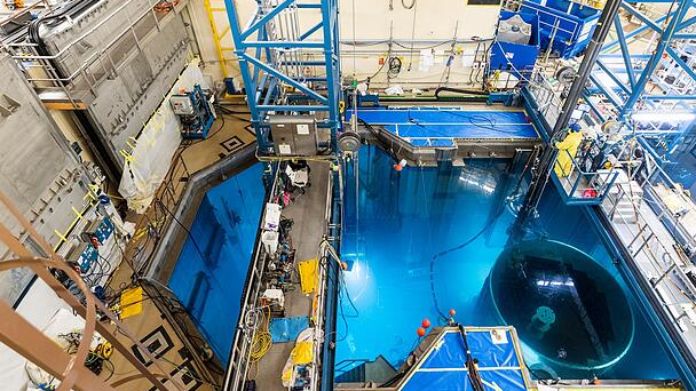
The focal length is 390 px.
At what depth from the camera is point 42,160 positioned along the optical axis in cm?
658

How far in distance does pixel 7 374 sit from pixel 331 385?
450cm

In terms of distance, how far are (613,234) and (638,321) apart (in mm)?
1957

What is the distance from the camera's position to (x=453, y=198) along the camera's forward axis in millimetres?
10152

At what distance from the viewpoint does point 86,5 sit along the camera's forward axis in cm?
751

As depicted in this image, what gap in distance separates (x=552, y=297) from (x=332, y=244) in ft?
15.0

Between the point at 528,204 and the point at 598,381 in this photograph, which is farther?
the point at 528,204

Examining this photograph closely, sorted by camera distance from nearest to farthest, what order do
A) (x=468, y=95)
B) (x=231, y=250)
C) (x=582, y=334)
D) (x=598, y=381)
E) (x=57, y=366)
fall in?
(x=57, y=366), (x=598, y=381), (x=582, y=334), (x=231, y=250), (x=468, y=95)

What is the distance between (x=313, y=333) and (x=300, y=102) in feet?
23.3

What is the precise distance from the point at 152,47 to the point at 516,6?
13600mm

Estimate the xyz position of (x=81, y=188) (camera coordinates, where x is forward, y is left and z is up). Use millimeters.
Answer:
(7329, 4822, 139)

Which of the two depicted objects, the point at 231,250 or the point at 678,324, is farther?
the point at 231,250

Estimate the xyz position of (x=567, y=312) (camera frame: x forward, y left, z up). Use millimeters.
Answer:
(7507, -4322, -2307)

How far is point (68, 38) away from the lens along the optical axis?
6.88 meters

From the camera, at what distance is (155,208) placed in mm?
8851

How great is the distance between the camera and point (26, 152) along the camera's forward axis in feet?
20.6

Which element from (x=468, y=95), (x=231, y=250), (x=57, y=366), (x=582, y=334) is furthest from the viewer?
(x=468, y=95)

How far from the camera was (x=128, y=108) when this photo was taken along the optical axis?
8.55 metres

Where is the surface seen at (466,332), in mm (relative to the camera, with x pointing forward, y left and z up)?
(6739, -2075, -2380)

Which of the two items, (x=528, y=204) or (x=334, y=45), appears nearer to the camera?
(x=334, y=45)

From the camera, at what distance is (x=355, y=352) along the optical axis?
7905 mm

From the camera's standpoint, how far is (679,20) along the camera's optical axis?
7.00 metres

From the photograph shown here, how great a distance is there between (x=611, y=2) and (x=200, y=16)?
9.97 meters
